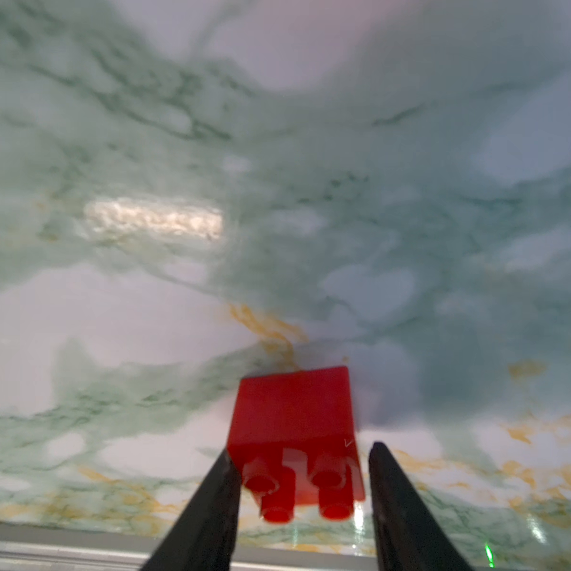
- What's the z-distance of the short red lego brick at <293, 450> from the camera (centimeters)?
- Around 7.4 cm
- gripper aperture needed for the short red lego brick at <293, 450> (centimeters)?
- Around 3.0 cm
